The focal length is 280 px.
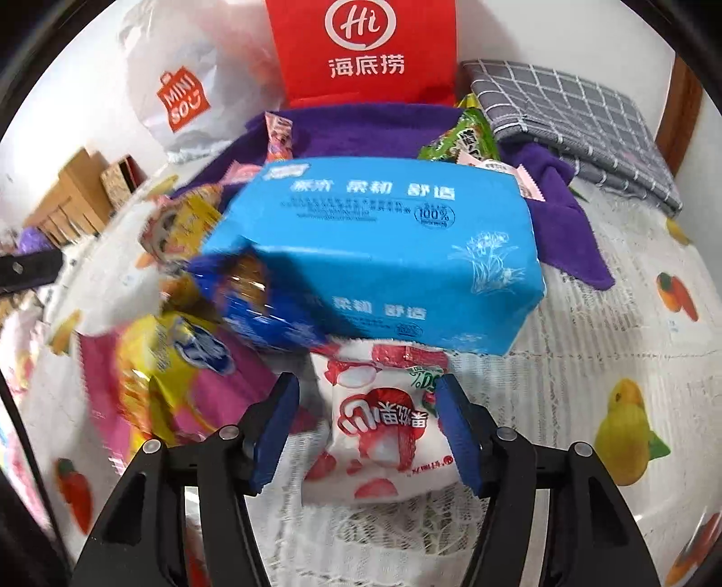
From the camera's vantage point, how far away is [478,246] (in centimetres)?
9.7

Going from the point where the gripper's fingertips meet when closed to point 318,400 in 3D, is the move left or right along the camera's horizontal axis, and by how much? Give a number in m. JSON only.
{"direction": "left", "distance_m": 0.025}

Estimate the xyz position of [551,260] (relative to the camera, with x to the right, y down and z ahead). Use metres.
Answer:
(0.127, -0.033, 0.160)

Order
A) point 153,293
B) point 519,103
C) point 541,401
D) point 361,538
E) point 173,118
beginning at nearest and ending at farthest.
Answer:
point 361,538
point 541,401
point 153,293
point 519,103
point 173,118

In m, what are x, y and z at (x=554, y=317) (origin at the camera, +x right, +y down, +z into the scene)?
(0.113, 0.006, 0.141)

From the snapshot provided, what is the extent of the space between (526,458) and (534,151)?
26.0cm

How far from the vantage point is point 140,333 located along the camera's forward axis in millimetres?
84

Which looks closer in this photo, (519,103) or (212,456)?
(212,456)

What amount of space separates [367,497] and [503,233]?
12.2cm

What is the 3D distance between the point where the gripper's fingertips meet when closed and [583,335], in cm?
13.2

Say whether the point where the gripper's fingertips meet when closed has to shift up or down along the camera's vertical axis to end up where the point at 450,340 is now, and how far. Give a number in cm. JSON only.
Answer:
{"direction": "up", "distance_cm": 2.1}

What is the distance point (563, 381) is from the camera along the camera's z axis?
4.67 inches

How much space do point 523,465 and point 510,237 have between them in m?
0.082

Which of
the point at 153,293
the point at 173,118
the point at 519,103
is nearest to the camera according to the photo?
the point at 153,293

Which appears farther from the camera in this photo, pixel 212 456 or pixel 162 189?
pixel 162 189

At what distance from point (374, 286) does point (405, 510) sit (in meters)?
0.095

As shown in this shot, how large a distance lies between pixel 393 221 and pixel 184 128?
0.414 meters

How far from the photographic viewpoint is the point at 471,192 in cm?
11.4

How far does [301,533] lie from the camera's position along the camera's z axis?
0.089m

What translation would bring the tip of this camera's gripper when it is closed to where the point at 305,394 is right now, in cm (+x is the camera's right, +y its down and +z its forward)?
(-3.2, 0.6, 0.1)

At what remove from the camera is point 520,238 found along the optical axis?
0.098 m

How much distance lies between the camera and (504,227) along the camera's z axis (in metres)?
0.101

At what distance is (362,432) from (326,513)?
0.042 meters

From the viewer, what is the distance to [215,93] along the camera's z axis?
0.820 feet

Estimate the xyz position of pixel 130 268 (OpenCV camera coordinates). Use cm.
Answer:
(-24.1, -4.0, 20.4)

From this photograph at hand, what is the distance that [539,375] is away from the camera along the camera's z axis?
4.84 inches

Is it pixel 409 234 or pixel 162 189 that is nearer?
pixel 409 234
